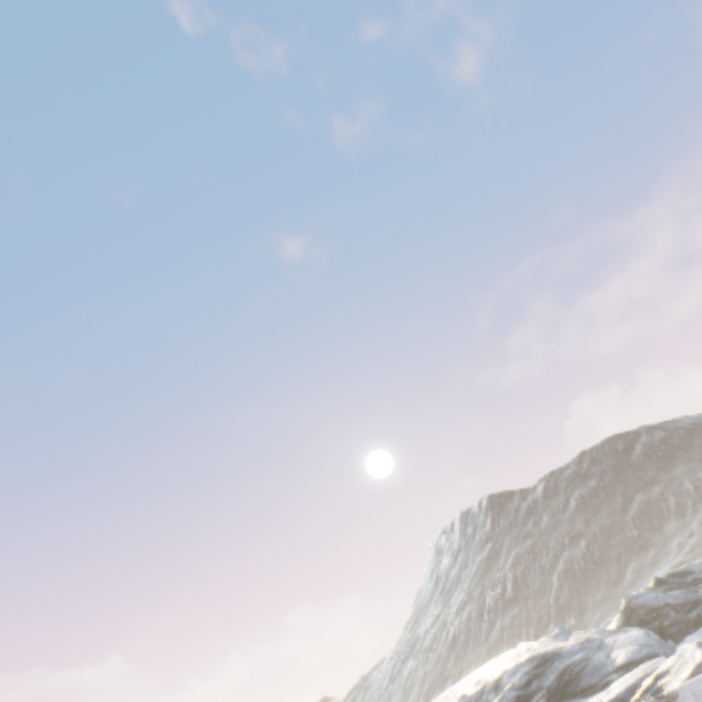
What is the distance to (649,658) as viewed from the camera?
86.8 feet

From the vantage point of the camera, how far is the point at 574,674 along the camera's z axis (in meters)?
28.3

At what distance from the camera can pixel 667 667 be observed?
21.7 meters

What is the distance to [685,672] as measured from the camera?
20.2 meters

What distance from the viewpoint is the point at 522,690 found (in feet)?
90.6

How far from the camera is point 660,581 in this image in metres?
37.2
